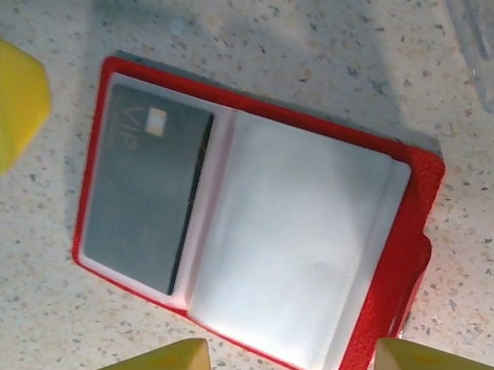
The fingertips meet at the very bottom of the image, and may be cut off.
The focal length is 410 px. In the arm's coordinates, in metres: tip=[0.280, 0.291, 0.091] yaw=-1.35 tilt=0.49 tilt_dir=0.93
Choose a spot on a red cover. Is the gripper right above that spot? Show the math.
Red cover: pixel (410, 235)
Where the gripper would land: (352, 277)
Error right in the picture ≈ 0.022 m
Error up in the picture ≈ 0.019 m
Picture right, in the arm's axes = (cos(yaw), sin(yaw)) = (cos(-1.35), sin(-1.35)) = (0.219, -0.976)
Picture up, in the arm's axes = (-sin(yaw), cos(yaw)) = (0.976, 0.219)
Move = error right * picture right + error up * picture up = 0.022 * (0.219, -0.976) + 0.019 * (0.976, 0.219) = (0.023, -0.017) m
New position = tip + move = (0.280, 0.291) + (0.023, -0.017) = (0.303, 0.274) m
Distance to move = sqrt(0.023^2 + (-0.017)^2) = 0.029 m
Lined up (within 0.02 m)? 0.029 >= 0.02, so no
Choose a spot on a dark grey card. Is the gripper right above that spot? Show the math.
Dark grey card: pixel (148, 188)
Where the gripper would land: (352, 277)
Error right in the picture ≈ -0.091 m
Error up in the picture ≈ 0.036 m
Picture right, in the arm's axes = (cos(yaw), sin(yaw)) = (cos(-1.35), sin(-1.35)) = (0.219, -0.976)
Picture up, in the arm's axes = (-sin(yaw), cos(yaw)) = (0.976, 0.219)
Move = error right * picture right + error up * picture up = -0.091 * (0.219, -0.976) + 0.036 * (0.976, 0.219) = (0.015, 0.097) m
New position = tip + move = (0.280, 0.291) + (0.015, 0.097) = (0.295, 0.388) m
Distance to move = sqrt(0.015^2 + 0.097^2) = 0.098 m
Lined up (within 0.02 m)? 0.098 >= 0.02, so no
